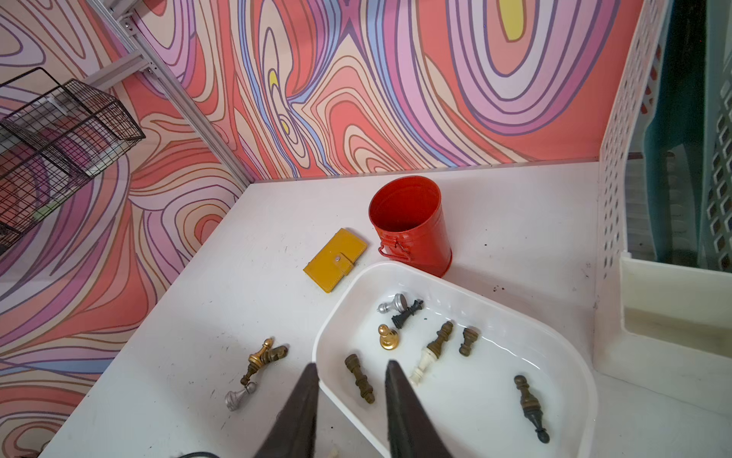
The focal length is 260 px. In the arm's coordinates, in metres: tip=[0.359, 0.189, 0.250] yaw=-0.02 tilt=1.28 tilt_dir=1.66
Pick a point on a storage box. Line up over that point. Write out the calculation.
Storage box: pixel (466, 404)
Spot straight below the gripper: below the image
Error right in the image ≈ 0.036 m
Error up in the image ≈ 0.041 m
Image right, in the arm's axes = (cos(yaw), sin(yaw)) = (cos(-0.02), sin(-0.02)) = (1.000, -0.020)
Image up, in the arm's axes = (-sin(yaw), cos(yaw)) = (0.020, 1.000)
Move = error right × image right + error up × image up = 0.036 × (1.000, -0.020) + 0.041 × (0.020, 1.000) = (0.037, 0.040) m
Target = tip + move = (0.359, 0.189) + (0.037, 0.040) = (0.396, 0.229) m
Length of the move = √(0.037² + 0.040²) = 0.054 m
Lined up before the move (within 0.02 m)? 0.054 ≥ 0.02, so no
